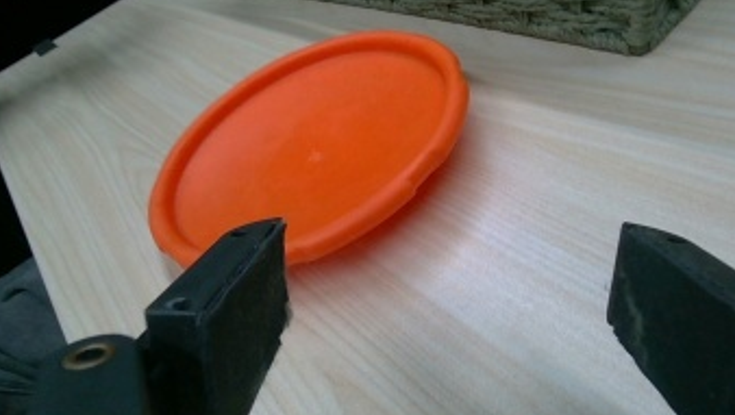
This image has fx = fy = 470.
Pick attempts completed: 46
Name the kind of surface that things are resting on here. A pale wood-grain tabletop
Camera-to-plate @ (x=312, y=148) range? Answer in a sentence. The plate @ (x=312, y=148) sits about 22.5 cm away.
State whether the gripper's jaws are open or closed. Open
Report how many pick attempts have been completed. 46 pick attempts have been completed.
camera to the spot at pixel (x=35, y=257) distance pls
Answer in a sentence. The depth is 26.5 cm.
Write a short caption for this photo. Orange disc between gripper jaws
